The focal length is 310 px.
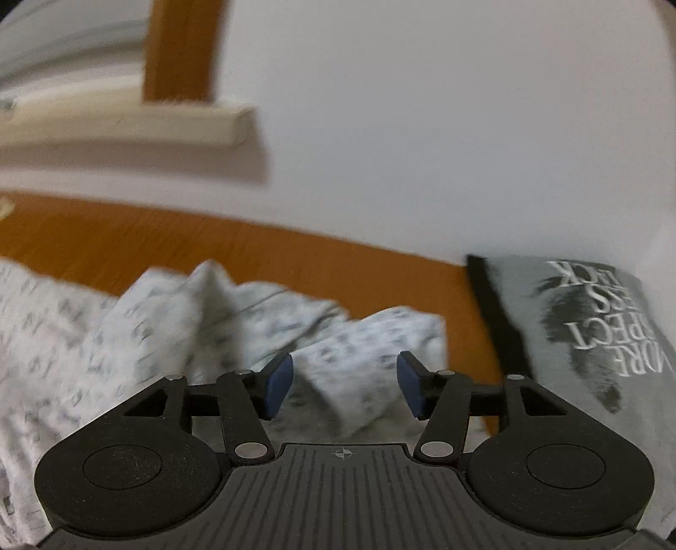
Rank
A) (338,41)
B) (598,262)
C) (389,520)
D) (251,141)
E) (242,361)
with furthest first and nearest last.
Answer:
(598,262) → (251,141) → (338,41) → (242,361) → (389,520)

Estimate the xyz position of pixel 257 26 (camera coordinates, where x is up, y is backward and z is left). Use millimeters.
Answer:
(204, -184, 69)

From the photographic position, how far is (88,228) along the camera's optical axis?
0.747ft

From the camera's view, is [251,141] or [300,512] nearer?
[300,512]

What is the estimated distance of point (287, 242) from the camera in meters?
0.282

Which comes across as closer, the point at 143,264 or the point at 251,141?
the point at 143,264

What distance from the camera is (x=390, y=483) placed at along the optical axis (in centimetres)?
4.8

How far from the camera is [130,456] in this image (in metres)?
0.047

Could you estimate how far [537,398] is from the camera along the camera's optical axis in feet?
0.243

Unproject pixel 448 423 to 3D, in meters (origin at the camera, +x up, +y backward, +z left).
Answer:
(-0.033, -0.067, -0.025)

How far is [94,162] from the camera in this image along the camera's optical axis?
24.8 cm

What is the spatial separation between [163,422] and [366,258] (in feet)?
0.815

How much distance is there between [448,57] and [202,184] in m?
0.249

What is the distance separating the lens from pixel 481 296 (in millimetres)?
281

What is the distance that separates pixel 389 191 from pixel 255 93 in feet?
0.487

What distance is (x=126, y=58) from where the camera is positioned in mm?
248

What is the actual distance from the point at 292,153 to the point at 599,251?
38.3 cm

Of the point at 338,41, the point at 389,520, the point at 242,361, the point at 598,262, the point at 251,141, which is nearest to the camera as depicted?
the point at 389,520

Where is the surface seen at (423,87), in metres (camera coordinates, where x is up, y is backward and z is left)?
(0.161, -0.219, -0.066)

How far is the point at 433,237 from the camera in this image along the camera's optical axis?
311 millimetres

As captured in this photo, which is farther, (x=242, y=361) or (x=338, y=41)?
(x=338, y=41)

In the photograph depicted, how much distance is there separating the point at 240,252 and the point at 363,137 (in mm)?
142

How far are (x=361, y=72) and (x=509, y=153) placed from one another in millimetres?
154
